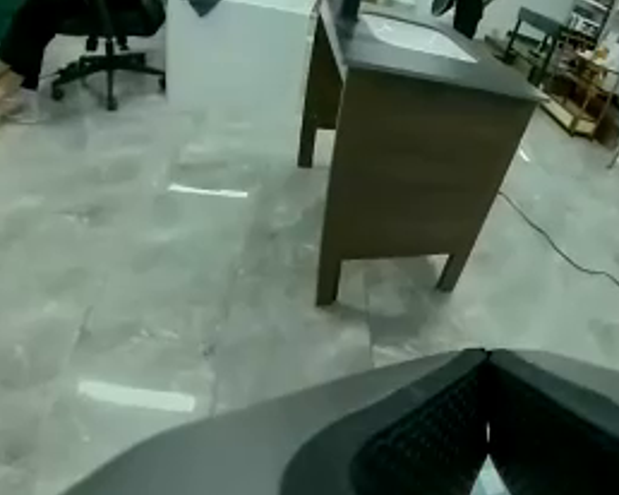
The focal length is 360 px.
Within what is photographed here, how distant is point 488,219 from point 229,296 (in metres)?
1.085

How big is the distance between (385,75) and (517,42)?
4062 millimetres

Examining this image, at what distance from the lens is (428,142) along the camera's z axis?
2.492 ft

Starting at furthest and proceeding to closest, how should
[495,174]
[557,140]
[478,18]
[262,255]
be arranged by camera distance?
[478,18], [557,140], [262,255], [495,174]

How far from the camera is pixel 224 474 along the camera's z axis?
6.7 centimetres

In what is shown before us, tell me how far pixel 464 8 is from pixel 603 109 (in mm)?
1618

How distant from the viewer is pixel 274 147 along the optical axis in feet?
5.696

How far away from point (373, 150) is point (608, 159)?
8.414ft

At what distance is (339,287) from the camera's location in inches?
47.15

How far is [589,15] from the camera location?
3.285 metres

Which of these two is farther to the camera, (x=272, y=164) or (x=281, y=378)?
(x=272, y=164)

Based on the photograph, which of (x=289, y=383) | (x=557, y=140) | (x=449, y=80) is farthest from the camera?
(x=557, y=140)

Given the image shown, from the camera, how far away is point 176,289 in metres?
1.161

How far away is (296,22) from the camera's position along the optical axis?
1639 millimetres

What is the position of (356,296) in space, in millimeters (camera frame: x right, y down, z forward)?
(140, 155, 1172)

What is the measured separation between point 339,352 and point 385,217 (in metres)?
0.396

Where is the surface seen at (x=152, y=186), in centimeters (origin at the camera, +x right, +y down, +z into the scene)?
(-60.8, -21.2, 147.5)

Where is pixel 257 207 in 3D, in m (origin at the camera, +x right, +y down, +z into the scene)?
(-0.193, -0.144, 1.439)

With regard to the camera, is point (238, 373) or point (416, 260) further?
point (416, 260)

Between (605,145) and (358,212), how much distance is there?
284.1 centimetres

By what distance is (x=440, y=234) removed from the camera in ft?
3.219

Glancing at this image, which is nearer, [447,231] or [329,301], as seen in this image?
[447,231]

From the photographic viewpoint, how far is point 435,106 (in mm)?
693
